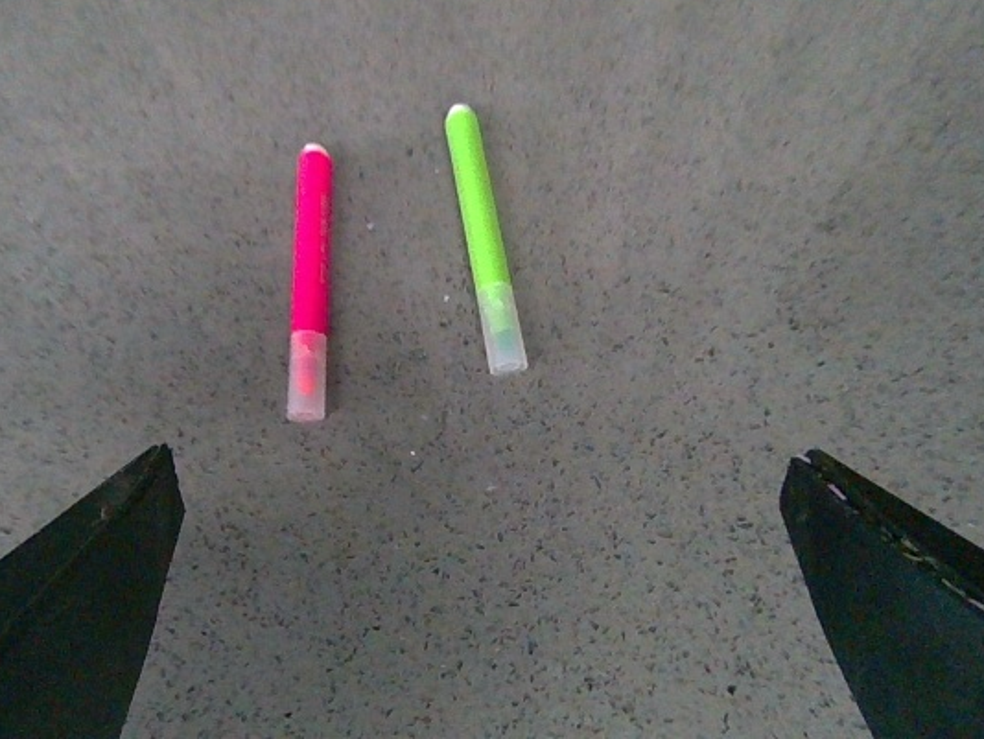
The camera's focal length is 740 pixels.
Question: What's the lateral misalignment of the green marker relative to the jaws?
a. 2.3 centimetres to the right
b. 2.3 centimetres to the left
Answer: a

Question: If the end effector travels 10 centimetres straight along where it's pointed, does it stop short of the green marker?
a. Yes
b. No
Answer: a

